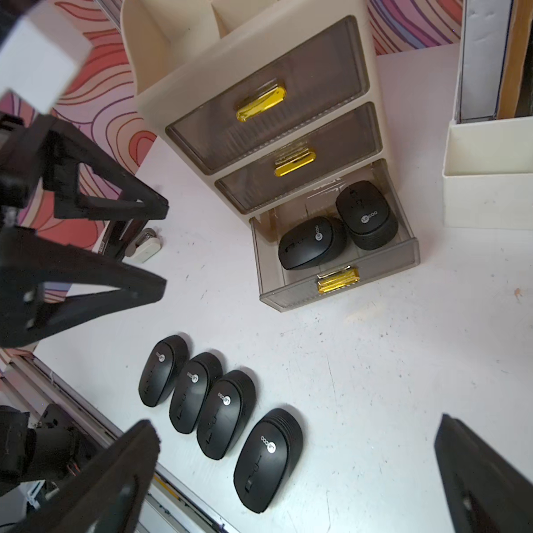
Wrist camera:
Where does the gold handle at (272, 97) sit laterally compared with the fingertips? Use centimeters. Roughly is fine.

Left 3 centimeters.

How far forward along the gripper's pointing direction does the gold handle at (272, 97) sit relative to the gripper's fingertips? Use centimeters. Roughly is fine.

About 26 centimeters.

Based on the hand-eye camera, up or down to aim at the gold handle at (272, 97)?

Up.

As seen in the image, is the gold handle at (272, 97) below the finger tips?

No.

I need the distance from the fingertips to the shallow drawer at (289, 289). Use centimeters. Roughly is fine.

About 26 centimeters.

